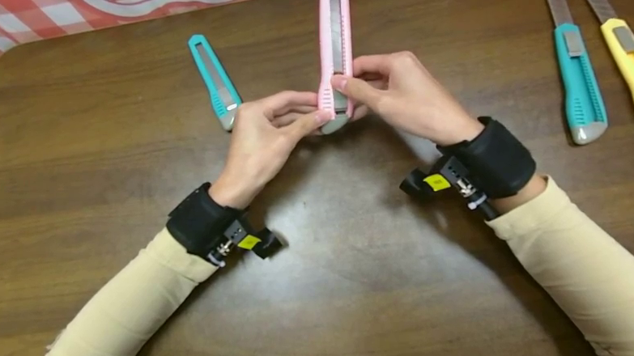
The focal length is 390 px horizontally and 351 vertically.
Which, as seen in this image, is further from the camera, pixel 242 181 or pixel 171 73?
pixel 171 73

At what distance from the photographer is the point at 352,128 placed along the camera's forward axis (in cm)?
45.7

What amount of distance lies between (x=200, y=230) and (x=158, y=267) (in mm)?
53

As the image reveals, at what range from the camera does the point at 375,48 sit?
476 millimetres

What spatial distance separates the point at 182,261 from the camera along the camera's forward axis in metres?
0.360

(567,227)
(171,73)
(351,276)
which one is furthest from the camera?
(171,73)

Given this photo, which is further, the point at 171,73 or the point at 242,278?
the point at 171,73

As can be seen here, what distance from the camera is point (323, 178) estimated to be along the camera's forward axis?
45.1cm

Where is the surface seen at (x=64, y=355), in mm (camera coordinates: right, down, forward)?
(-214, 166, 337)

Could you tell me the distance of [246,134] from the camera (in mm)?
357

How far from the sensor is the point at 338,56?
35.9 centimetres

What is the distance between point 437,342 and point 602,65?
14.79 inches

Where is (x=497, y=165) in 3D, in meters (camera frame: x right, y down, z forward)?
(0.133, -0.011, 0.307)

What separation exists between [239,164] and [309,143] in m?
0.125

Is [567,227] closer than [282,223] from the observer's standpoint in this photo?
Yes

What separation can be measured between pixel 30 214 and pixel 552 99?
2.040ft

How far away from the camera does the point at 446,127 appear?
0.321 m

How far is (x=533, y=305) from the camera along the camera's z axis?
0.413 metres

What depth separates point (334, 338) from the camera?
1.352 ft

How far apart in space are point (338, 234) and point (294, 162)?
0.331 ft

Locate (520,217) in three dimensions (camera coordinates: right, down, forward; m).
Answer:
(0.158, 0.033, 0.332)

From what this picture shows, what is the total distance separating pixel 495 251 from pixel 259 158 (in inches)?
10.13

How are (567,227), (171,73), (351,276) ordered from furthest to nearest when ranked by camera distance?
(171,73)
(351,276)
(567,227)
